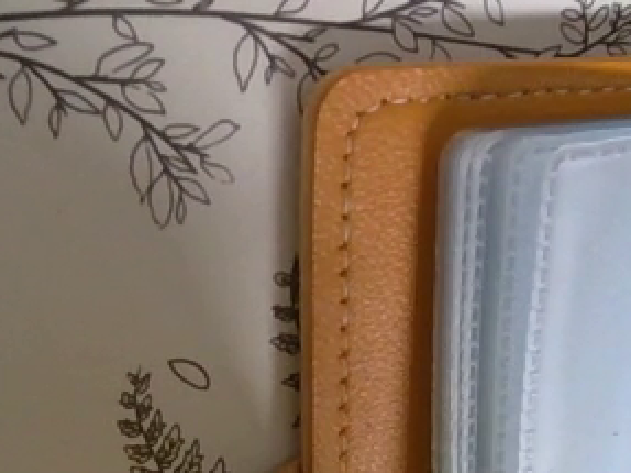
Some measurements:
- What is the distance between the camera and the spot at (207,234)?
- 83 millimetres
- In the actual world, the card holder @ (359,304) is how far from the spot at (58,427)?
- 32 millimetres
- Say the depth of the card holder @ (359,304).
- 87 millimetres
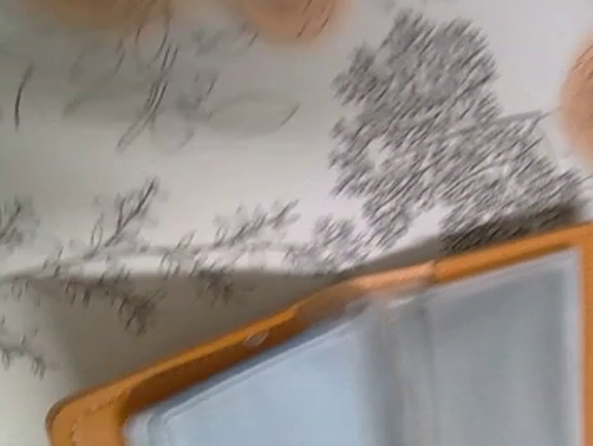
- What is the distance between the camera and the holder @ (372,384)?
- 174 millimetres
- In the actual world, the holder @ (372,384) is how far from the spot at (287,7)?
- 98 millimetres
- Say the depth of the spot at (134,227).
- 150 millimetres
